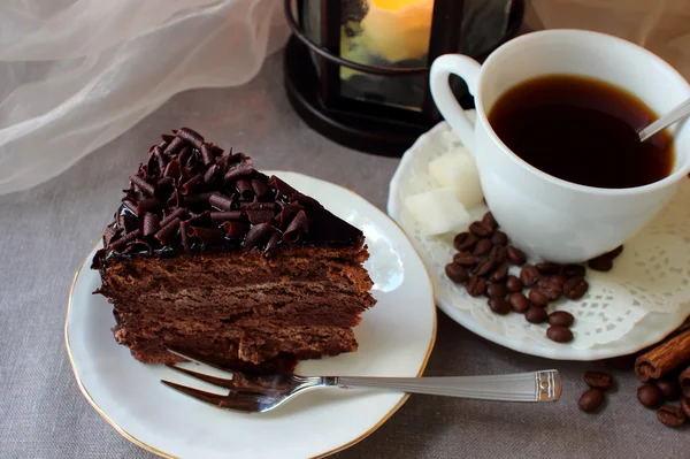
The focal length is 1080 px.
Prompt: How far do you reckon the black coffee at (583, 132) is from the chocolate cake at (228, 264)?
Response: 15.6 cm

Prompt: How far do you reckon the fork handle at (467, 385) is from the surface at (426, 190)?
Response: 10.4 cm

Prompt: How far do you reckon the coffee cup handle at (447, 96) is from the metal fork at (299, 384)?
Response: 13.5 cm

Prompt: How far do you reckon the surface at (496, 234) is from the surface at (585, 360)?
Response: 6.8 cm

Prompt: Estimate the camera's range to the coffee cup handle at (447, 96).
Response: 44.8 cm

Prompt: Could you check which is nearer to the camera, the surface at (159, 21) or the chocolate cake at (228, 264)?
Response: The chocolate cake at (228, 264)

